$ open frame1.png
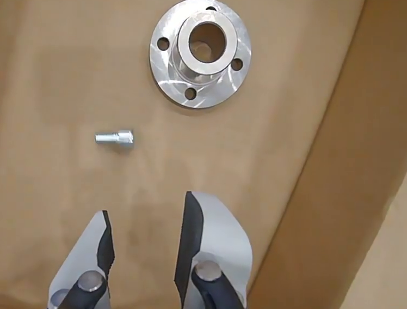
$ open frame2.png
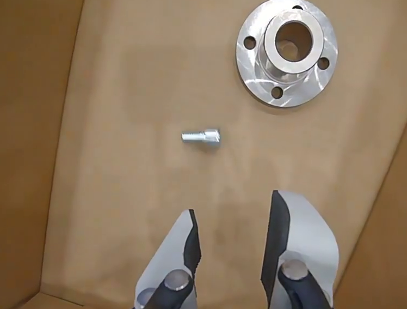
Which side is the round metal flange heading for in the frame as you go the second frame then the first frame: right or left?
left

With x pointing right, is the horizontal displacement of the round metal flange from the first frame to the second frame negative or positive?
positive

